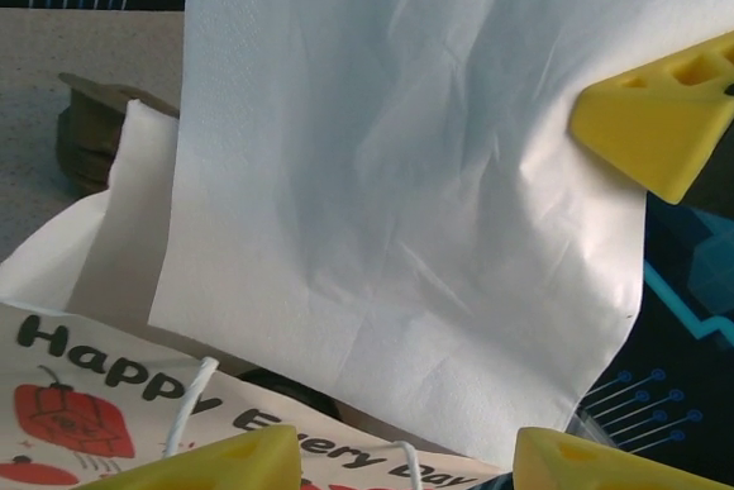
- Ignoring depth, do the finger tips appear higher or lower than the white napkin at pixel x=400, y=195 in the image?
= lower
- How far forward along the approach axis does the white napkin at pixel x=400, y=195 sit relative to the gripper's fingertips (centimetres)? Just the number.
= 10.3
